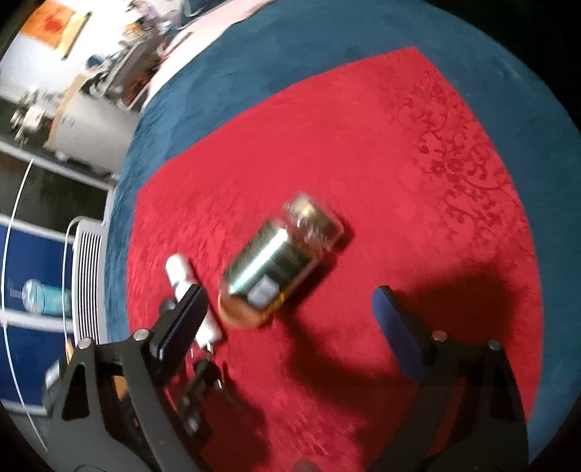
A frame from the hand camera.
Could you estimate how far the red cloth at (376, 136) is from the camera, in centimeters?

15.5 cm

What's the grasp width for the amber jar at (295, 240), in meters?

0.041 m

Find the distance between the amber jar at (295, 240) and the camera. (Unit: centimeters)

12.9 cm

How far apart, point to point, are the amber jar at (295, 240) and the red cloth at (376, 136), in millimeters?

107 mm

